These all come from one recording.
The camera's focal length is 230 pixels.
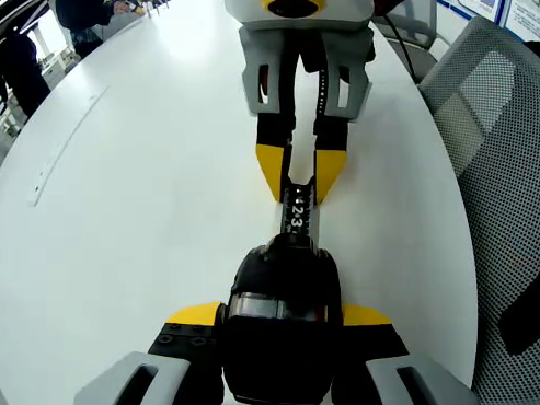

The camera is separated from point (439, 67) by 20.6 cm.
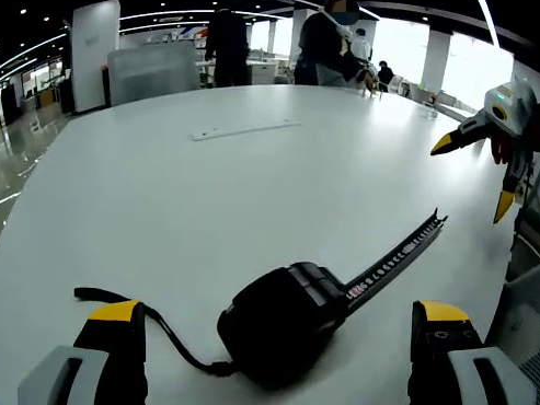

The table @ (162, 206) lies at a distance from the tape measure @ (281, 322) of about 25.4 cm.
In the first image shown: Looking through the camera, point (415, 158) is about 19.9 cm away.
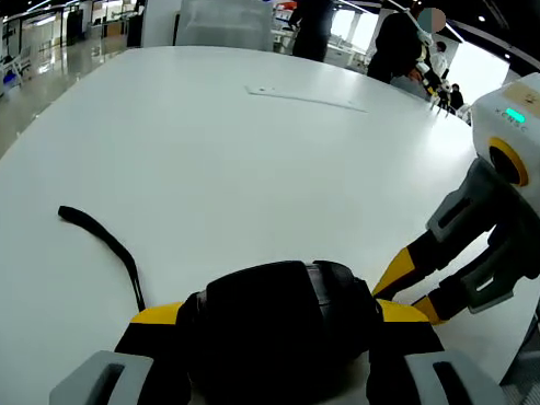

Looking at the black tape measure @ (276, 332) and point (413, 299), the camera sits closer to the black tape measure @ (276, 332).
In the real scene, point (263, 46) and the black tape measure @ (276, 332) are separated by 121.2 cm, point to point.
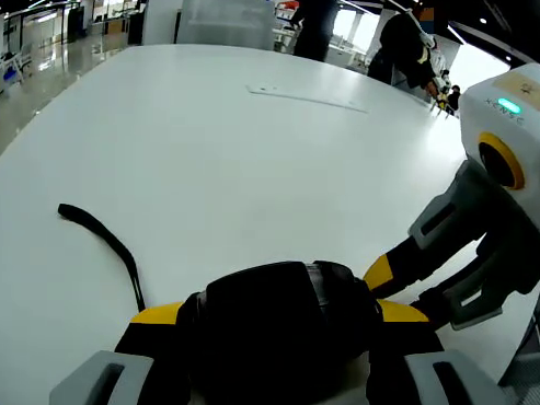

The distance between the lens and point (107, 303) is 12.1 cm.
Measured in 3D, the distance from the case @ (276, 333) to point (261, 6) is 126.1 cm.
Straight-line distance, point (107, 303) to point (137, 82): 46.2 cm.
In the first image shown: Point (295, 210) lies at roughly 17.9 cm from the camera.
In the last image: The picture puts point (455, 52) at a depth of 341.4 cm.
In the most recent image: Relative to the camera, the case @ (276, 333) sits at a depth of 6.6 cm.
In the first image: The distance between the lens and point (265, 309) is 7.0 cm.
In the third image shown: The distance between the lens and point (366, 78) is 99.3 cm.
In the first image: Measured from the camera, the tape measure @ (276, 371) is 6.7 cm away.
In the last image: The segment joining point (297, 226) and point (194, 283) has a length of 10.6 cm.
